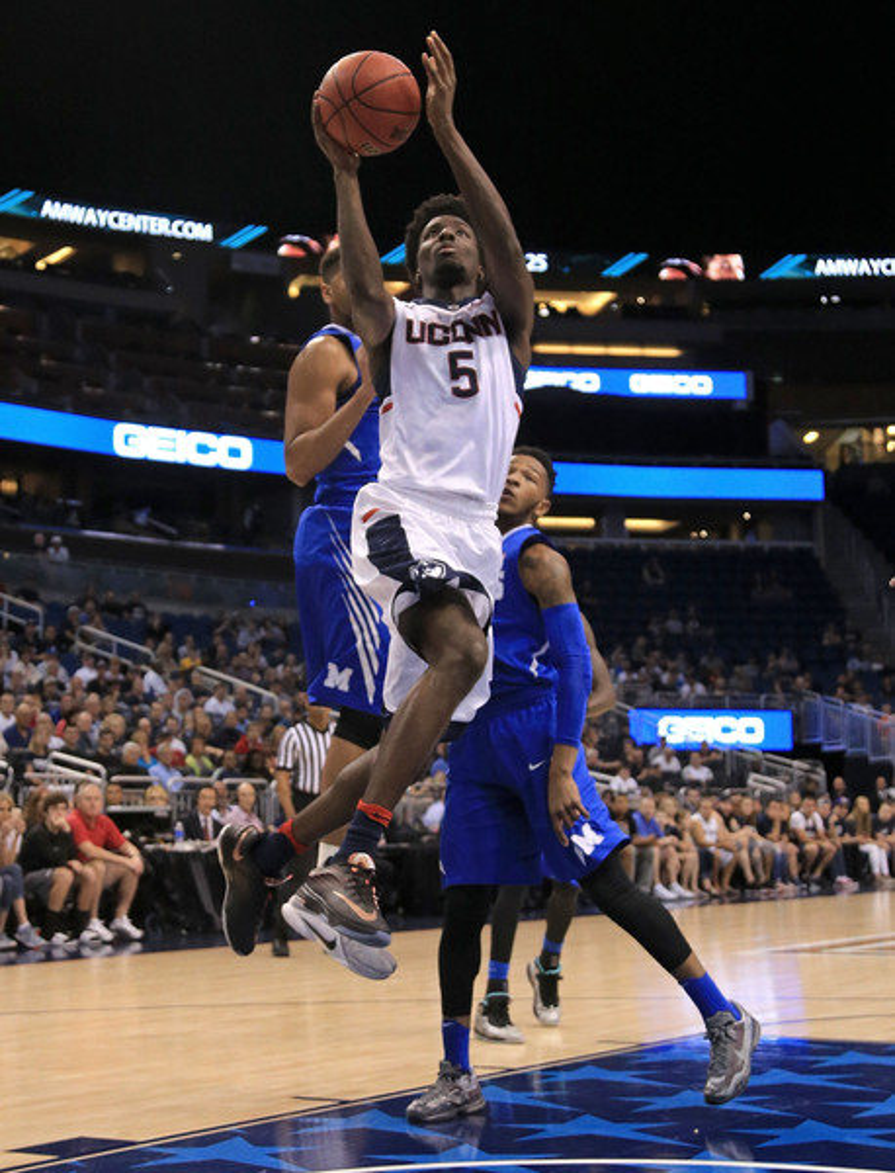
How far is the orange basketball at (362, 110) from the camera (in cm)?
430.5
